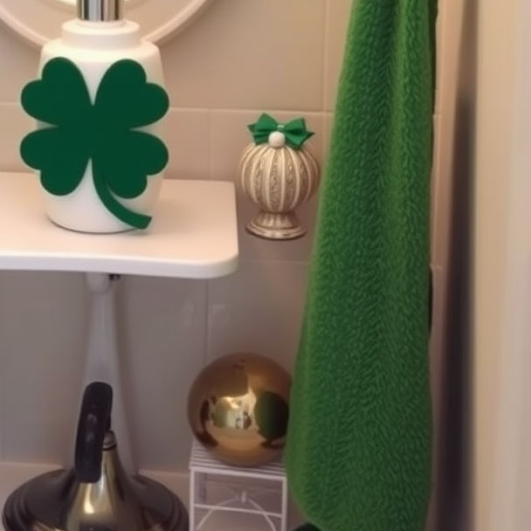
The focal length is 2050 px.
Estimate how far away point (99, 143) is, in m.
1.265
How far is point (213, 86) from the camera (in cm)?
137.3
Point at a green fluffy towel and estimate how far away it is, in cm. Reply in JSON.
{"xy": [370, 276], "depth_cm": 122.6}
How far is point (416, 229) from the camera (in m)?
1.208
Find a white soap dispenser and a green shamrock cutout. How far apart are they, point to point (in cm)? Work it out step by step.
White soap dispenser: pixel (96, 107), depth: about 126.0 cm
Green shamrock cutout: pixel (96, 133), depth: about 126.4 cm
Difference across the image: about 1.6 cm
Depth difference = 126.4 - 126.0 = 0.4 cm
Distance = sqrt(difference across the image^2 + depth difference^2) = sqrt(1.6^2 + 0.4^2) = 1.6 cm
